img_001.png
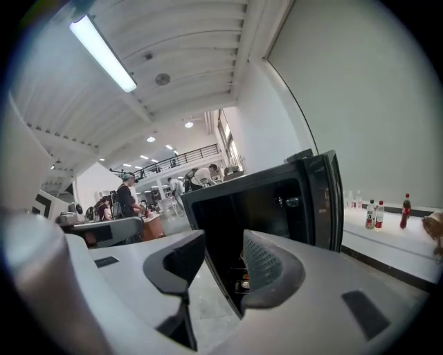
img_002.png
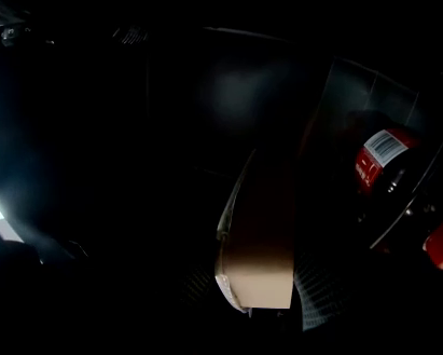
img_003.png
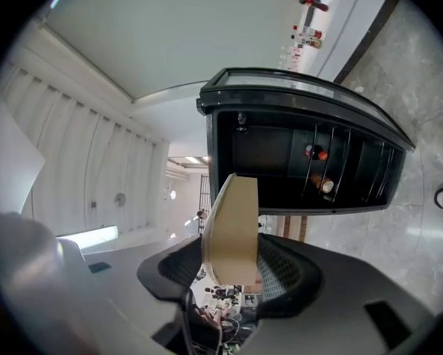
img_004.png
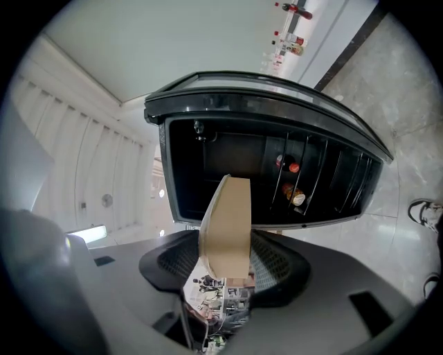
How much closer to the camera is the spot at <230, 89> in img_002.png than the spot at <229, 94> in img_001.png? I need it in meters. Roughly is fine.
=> 2.0 metres.
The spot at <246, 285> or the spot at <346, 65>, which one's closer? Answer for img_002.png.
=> The spot at <246, 285>.
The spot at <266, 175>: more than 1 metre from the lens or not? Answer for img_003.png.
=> No.
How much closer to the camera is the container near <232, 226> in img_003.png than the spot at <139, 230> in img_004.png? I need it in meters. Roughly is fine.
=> 1.9 metres.
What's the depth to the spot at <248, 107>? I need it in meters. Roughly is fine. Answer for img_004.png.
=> 0.2 metres.
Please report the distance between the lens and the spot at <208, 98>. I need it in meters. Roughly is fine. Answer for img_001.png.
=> 2.2 metres.
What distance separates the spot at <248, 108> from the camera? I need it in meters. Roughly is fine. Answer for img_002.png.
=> 0.3 metres.
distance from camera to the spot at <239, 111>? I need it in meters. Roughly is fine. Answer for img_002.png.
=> 0.3 metres.
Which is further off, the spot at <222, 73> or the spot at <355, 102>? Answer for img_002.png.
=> The spot at <222, 73>.
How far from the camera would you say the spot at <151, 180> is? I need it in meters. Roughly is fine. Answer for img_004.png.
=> 2.3 metres.
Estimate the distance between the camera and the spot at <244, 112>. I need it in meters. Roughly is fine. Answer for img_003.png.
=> 0.3 metres.
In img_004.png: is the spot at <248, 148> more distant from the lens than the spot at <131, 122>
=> No.
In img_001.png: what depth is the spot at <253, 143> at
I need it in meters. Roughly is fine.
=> 2.3 metres.
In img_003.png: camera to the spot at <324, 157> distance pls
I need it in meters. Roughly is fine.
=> 0.4 metres.
